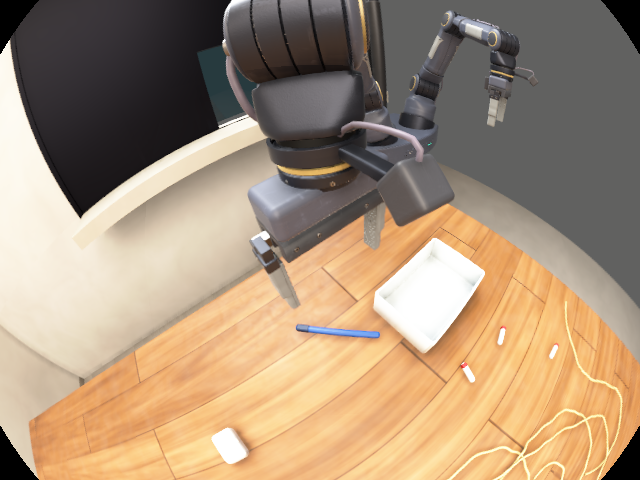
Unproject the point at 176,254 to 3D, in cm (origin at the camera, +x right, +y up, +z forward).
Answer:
(-81.3, -8.2, 108.1)

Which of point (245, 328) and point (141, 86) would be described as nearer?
point (245, 328)

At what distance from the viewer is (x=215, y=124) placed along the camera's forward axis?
0.85 meters

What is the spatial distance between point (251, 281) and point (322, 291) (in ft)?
0.56

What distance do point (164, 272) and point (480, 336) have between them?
1.44 metres

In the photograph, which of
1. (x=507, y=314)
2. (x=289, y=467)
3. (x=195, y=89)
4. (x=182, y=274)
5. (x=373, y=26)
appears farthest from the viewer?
(x=182, y=274)

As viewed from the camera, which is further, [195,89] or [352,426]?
[195,89]

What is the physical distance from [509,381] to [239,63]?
558mm

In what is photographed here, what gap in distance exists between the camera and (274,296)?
46.7cm

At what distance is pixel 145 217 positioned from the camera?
86.6 cm

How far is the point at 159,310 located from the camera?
3.806ft

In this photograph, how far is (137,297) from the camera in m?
1.01

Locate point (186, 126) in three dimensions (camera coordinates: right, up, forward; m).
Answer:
(-0.584, 0.497, 0.766)

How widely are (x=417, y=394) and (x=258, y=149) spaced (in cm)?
119.2

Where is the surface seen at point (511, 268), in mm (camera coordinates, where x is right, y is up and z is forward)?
(481, -72, 411)

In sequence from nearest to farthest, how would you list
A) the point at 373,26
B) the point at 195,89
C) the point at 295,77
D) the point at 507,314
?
the point at 295,77
the point at 507,314
the point at 373,26
the point at 195,89

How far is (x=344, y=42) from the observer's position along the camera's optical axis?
0.244 feet

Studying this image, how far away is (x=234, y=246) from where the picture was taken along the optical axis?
132.0 centimetres

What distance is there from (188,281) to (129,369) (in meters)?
0.95

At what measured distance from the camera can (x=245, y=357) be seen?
0.37 meters

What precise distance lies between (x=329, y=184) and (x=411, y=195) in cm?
6.7

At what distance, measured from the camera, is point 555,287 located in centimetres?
33.7
